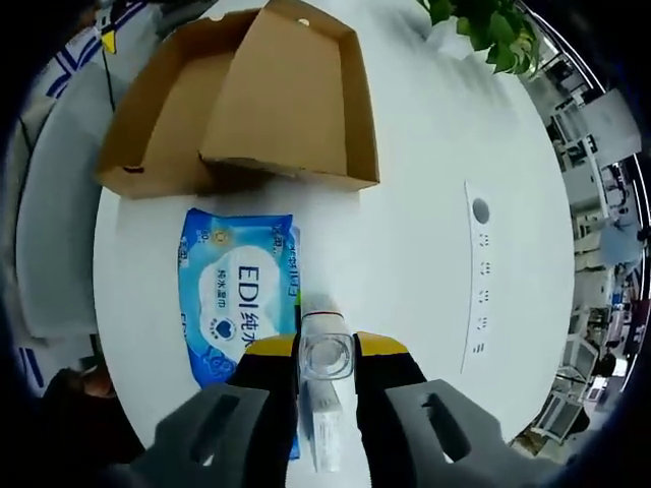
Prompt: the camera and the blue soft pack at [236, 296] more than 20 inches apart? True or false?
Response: false

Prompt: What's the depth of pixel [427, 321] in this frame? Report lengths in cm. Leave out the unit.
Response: 23.1

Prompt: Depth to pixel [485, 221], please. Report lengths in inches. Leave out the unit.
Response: 10.3

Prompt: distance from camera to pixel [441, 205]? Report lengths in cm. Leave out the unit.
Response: 25.2

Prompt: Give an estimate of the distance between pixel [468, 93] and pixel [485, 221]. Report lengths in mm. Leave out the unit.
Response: 300

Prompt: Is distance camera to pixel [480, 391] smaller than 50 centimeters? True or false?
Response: true

